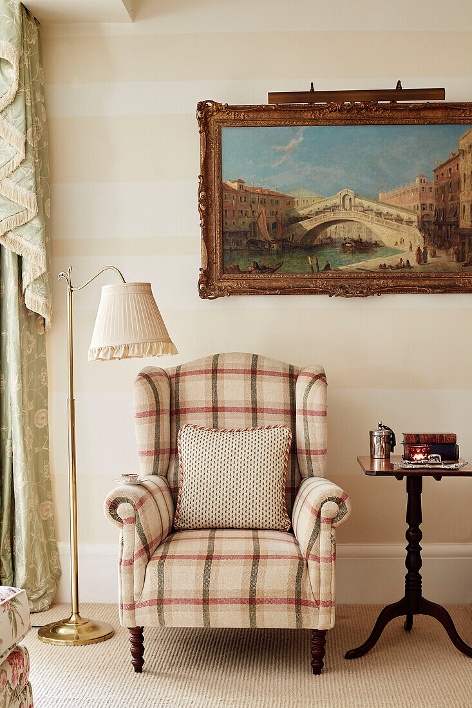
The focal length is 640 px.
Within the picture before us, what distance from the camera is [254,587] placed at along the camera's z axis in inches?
85.3

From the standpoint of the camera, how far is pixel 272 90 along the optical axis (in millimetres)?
3043

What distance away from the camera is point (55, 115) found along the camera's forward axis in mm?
3100

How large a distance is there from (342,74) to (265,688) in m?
2.64

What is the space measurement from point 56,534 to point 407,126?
2.56 m

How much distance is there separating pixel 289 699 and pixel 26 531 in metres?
1.38

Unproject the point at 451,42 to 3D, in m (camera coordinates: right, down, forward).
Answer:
(1.01, -1.47, 3.02)

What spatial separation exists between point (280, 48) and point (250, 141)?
46 cm

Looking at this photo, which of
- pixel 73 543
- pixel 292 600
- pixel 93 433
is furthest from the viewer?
pixel 93 433

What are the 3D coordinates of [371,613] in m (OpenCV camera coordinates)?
(0.61, 1.17, 2.88)

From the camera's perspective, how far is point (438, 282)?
301 cm

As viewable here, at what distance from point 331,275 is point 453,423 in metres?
0.90

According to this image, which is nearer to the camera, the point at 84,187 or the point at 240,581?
the point at 240,581

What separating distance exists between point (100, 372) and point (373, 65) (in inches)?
77.0

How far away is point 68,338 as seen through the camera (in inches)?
107

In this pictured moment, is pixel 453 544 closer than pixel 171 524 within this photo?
No

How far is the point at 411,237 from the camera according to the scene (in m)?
3.02

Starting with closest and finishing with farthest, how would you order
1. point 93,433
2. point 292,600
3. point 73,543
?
point 292,600, point 73,543, point 93,433

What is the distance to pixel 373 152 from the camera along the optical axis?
3020mm

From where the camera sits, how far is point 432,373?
3049 millimetres

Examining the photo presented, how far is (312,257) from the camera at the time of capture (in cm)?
304

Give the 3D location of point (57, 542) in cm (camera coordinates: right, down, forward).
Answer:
(-86, 91, 309)

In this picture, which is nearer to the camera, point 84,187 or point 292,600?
point 292,600
